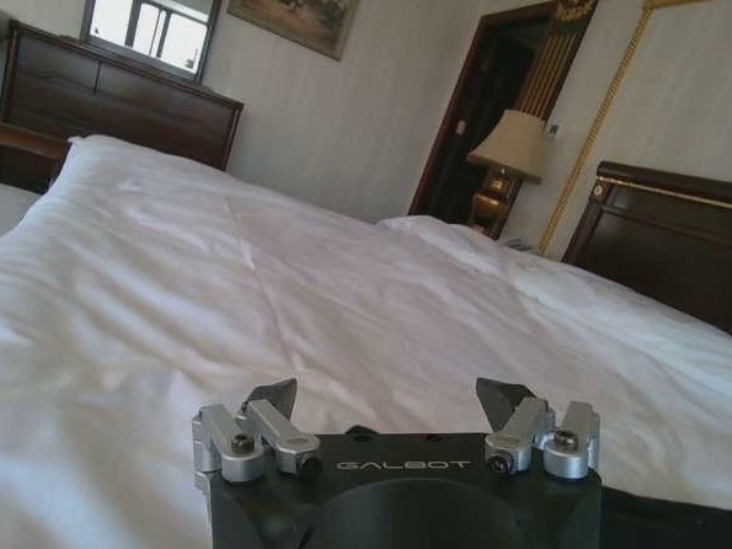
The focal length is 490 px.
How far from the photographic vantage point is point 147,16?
2923 mm

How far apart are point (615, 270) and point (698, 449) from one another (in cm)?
178.3

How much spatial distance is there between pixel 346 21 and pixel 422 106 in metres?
0.843

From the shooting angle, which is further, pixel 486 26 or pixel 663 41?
pixel 486 26

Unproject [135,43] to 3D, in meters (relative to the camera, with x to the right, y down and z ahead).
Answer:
(-1.404, -1.410, 2.950)

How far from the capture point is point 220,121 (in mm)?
2855

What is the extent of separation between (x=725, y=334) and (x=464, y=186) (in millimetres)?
2454

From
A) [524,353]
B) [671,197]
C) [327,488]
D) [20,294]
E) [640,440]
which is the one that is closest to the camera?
[327,488]

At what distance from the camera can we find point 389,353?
0.582 meters

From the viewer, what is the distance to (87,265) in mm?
527

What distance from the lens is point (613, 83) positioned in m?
2.475

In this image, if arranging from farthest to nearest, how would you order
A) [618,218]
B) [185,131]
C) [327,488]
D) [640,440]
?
[185,131]
[618,218]
[640,440]
[327,488]

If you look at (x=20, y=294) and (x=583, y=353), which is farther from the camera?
(x=583, y=353)

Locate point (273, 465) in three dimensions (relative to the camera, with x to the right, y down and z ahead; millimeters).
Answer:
(-25, 52, 130)

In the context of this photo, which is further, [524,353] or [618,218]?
[618,218]

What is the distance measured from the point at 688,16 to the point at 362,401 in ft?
8.635

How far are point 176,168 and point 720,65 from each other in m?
2.189

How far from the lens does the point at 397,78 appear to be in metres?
3.649

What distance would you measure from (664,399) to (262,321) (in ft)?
2.351

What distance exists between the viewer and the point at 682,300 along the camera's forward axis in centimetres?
195.4

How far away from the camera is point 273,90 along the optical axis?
11.013 ft

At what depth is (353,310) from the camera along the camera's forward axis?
692 mm

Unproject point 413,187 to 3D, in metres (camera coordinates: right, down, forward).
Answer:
(0.395, -0.712, 4.001)
